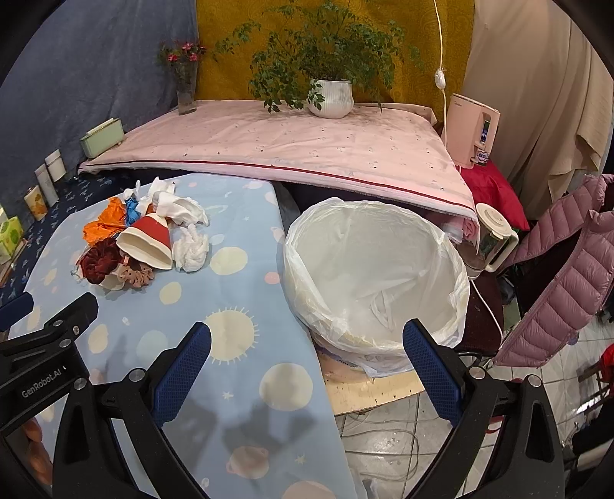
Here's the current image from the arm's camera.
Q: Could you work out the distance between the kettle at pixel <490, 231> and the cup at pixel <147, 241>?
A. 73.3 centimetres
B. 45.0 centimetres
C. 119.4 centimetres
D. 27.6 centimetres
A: A
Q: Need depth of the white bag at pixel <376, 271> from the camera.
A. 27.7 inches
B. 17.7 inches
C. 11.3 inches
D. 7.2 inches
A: B
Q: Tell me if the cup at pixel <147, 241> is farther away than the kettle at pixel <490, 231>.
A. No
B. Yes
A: A
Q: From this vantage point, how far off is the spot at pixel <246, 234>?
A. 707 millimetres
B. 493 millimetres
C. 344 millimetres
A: C
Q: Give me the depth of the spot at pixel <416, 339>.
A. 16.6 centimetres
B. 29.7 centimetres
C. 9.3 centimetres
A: C
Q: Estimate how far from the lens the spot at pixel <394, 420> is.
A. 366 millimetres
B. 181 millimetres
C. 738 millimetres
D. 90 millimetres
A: C
